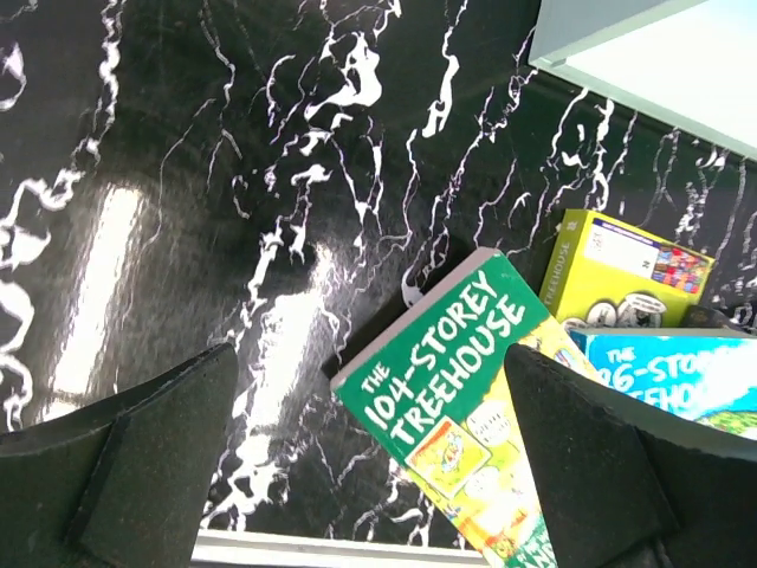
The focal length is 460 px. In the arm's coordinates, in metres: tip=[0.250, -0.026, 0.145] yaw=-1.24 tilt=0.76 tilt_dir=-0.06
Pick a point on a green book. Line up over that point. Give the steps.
Green book: at (455, 391)
Spot straight below the gripper: (297, 282)
Offset right in the image ~ 0.085 m
Offset up in the image ~ -0.062 m
Image right, in the arm's axes = (cos(yaw), sin(yaw)) = (cos(-1.24), sin(-1.24)) = (0.325, -0.946)
Image up, in the arm's axes = (-sin(yaw), cos(yaw)) = (0.946, 0.325)
Move = offset right * image right + offset up * image up = 0.085 * (0.325, -0.946) + (-0.062) * (0.946, 0.325) = (-0.031, -0.101) m
Target = tip + move = (0.250, -0.026) + (-0.031, -0.101) = (0.219, -0.127) m
Distance to move = sqrt((-0.031)**2 + (-0.101)**2) = 0.106 m
Lined up before moving (within 0.02 m)? 0.106 >= 0.02, so no
